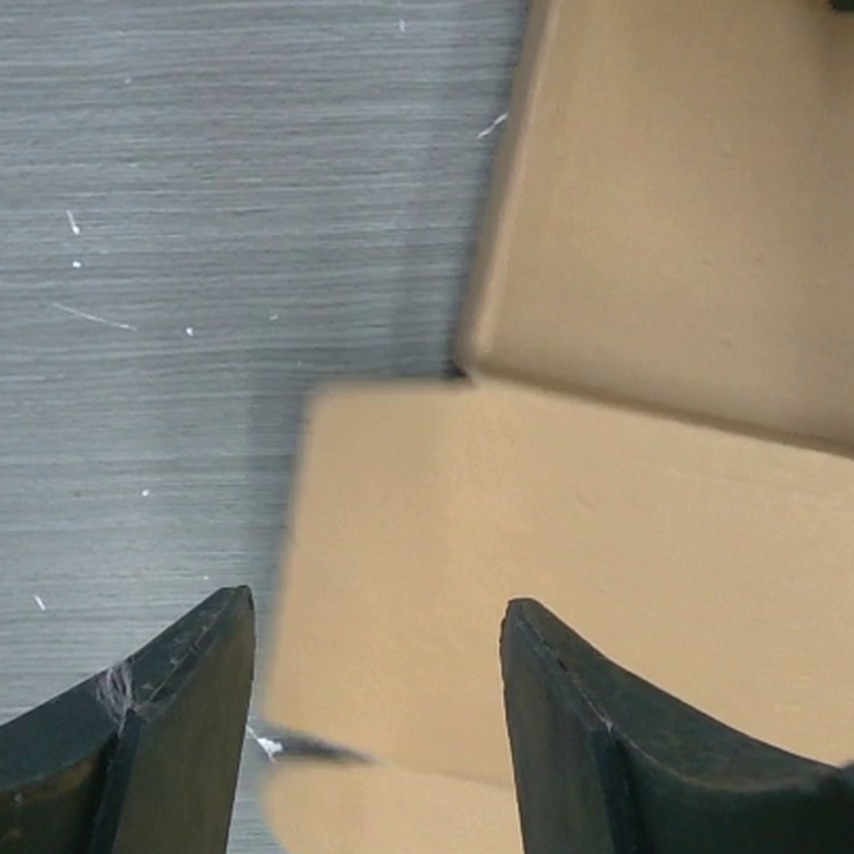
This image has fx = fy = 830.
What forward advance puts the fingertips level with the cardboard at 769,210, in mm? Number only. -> 239
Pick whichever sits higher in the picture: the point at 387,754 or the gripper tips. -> the gripper tips
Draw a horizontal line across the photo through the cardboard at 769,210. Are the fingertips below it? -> yes
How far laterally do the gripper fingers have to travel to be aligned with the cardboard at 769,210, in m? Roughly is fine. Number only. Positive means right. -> +0.17
